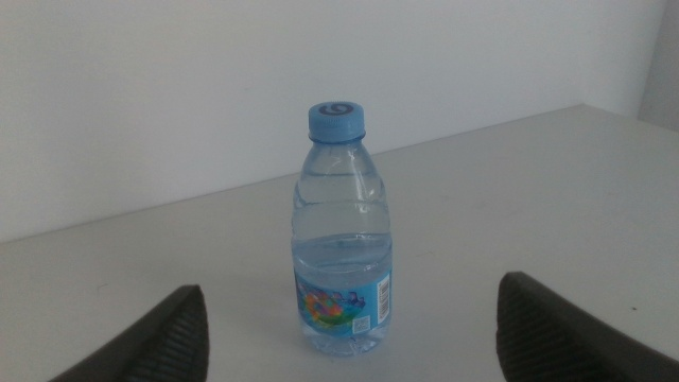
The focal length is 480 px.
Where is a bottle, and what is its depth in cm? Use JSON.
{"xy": [342, 246], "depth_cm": 29.5}
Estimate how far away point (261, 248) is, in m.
0.46
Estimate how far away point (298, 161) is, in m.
0.59
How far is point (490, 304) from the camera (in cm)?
37.4
